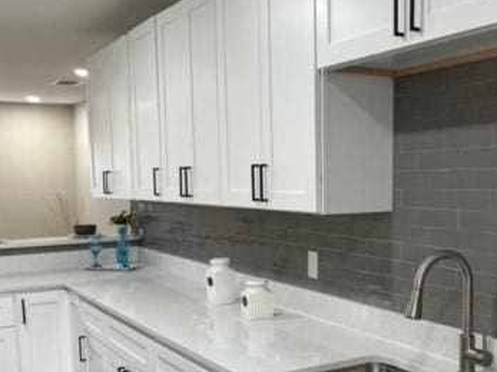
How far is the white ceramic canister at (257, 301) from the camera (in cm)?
280.3
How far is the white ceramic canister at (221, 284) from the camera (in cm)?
315.8
